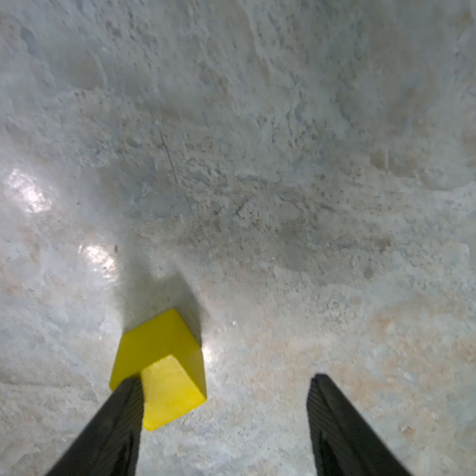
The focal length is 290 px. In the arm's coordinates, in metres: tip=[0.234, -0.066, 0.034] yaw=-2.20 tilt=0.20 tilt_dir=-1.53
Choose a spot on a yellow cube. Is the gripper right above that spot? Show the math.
Yellow cube: at (161, 365)
Going straight down, the gripper lands at: (213, 331)
Gap right in the picture ≈ -0.020 m
Gap up in the picture ≈ 0.009 m, ignoring height (the point only appears below the landing spot because of the viewpoint)
Picture right, in the arm's axes = (cos(yaw), sin(yaw)) = (cos(-2.20), sin(-2.20)) = (-0.589, -0.808)
Picture up, in the arm's axes = (-sin(yaw), cos(yaw)) = (0.808, -0.589)
Move = gap right × picture right + gap up × picture up = -0.020 × (-0.589, -0.808) + 0.009 × (0.808, -0.589) = (0.019, 0.011) m
Target = tip + move = (0.234, -0.066) + (0.019, 0.011) = (0.253, -0.055) m
Distance to move = √(0.019² + 0.011²) = 0.022 m
Lined up (within 0.02 m)? 0.022 ≥ 0.02, so no
